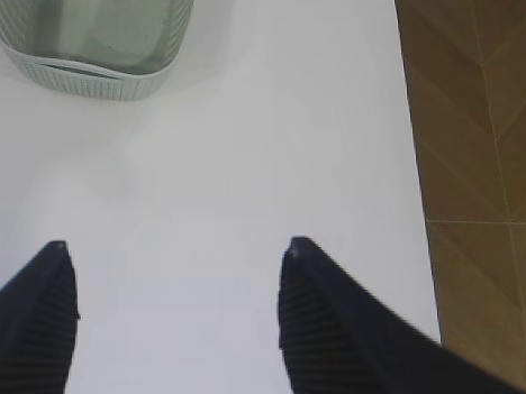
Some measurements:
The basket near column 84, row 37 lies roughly 42.5 cm from the fingertips.
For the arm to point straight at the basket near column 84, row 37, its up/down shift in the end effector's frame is 5.5 cm down.
